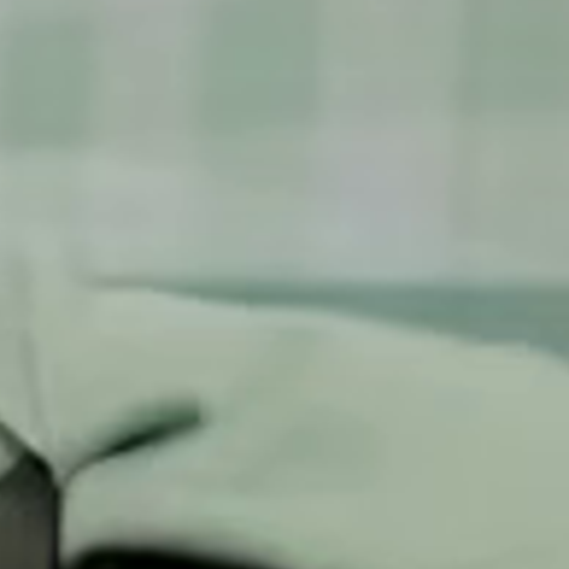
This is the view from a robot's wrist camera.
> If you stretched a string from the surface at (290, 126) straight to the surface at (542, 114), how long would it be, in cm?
7.1 centimetres
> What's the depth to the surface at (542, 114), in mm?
346 millimetres
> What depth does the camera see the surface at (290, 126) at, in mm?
381 millimetres
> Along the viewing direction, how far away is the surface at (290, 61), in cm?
38.2 centimetres
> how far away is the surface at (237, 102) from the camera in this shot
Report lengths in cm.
39.0 centimetres
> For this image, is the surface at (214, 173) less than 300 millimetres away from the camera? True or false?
False
